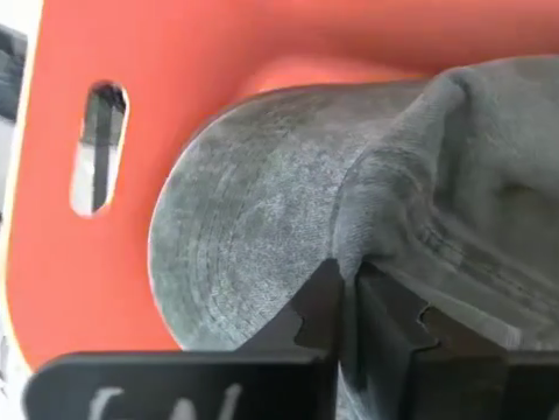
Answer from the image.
Query: Would the part of the orange bin near 66,280 be in the half of this photo touching the neighbouring image if the neighbour went on the right?
Result: no
Query: In the camera's view, which direction should the gripper travel to reach the dark grey hat near 506,240, right or left?
Result: right
Query: With respect to the dark grey hat near 506,240, does a leftward slide of the gripper in the camera image move it away from it or toward it?
Result: away from it
Query: In a left-to-right scan of the image, is the orange bin near 66,280 met before or after the midpoint?
Result: before
